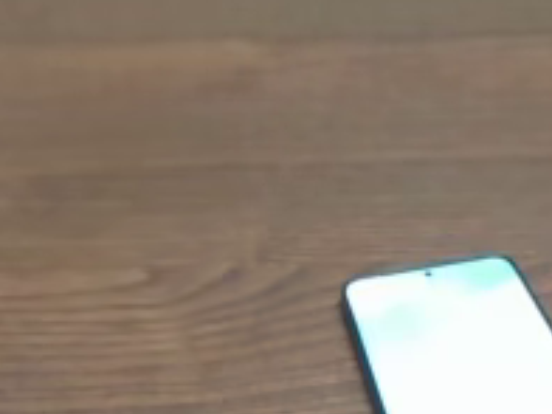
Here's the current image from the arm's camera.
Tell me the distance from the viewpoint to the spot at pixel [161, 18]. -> Looks like 620 mm.
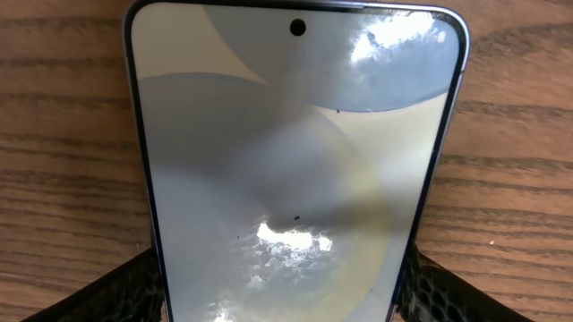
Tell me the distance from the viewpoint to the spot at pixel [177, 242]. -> Looks like 82 mm.
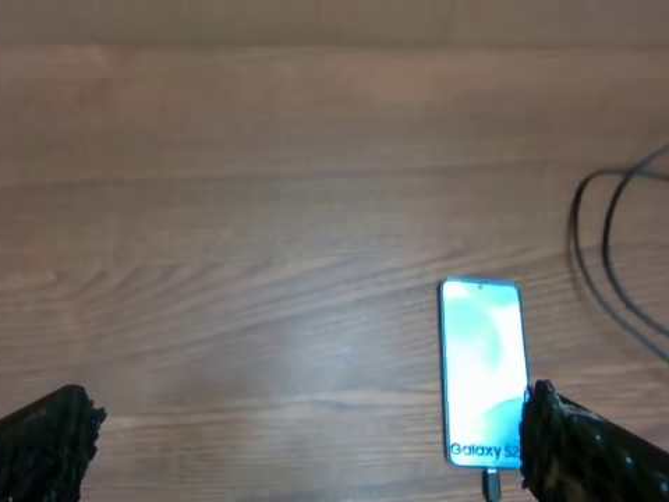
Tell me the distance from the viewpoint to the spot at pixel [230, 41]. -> Looks like 494 mm.
